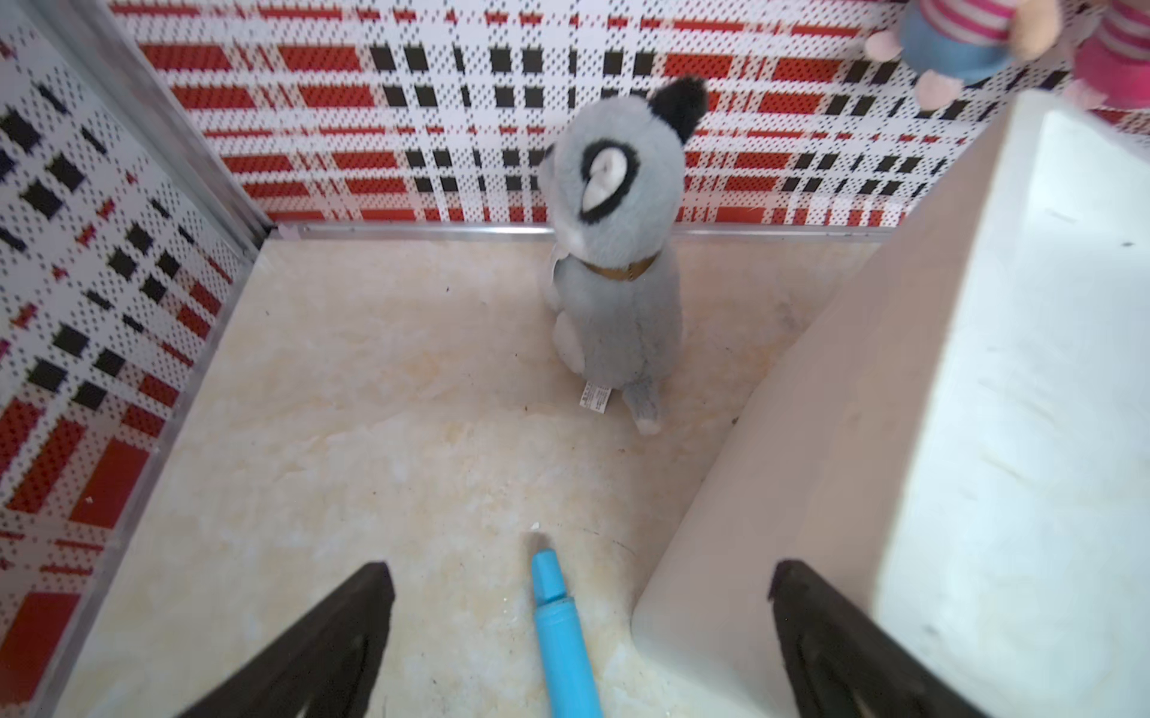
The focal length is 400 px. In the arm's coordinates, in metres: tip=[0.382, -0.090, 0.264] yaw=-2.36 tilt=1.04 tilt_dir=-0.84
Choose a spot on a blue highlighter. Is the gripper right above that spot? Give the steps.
Blue highlighter: pixel (572, 694)
Where the gripper would land: (558, 614)
Gap right in the picture ≈ 0.011 m
Gap up in the picture ≈ -0.042 m
Picture right, in the arm's axes = (cos(yaw), sin(yaw)) = (cos(-2.36), sin(-2.36)) = (-0.710, -0.704)
Picture up, in the arm's axes = (-sin(yaw), cos(yaw)) = (0.704, -0.710)
Move = gap right × picture right + gap up × picture up = 0.011 × (-0.710, -0.704) + (-0.042) × (0.704, -0.710) = (-0.037, 0.022) m
Goal = tip + move = (0.382, -0.090) + (-0.037, 0.022) = (0.345, -0.068) m
Distance to move = √((-0.037)² + 0.022²) = 0.043 m
Lined up (within 0.02 m)? 0.043 ≥ 0.02, so no
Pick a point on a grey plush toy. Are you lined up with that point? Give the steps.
Grey plush toy: pixel (613, 168)
Where the gripper would land: (558, 614)
Gap right in the picture ≈ 0.025 m
Gap up in the picture ≈ 0.212 m
Picture right, in the arm's axes = (cos(yaw), sin(yaw)) = (cos(-2.36), sin(-2.36)) = (-0.710, -0.704)
Picture up, in the arm's axes = (-sin(yaw), cos(yaw)) = (0.704, -0.710)
Move = gap right × picture right + gap up × picture up = 0.025 × (-0.710, -0.704) + 0.212 × (0.704, -0.710) = (0.131, -0.168) m
Goal = tip + move = (0.382, -0.090) + (0.131, -0.168) = (0.513, -0.258) m
Distance to move = √(0.131² + (-0.168)²) = 0.213 m
Lined up (within 0.02 m)? 0.213 ≥ 0.02, so no
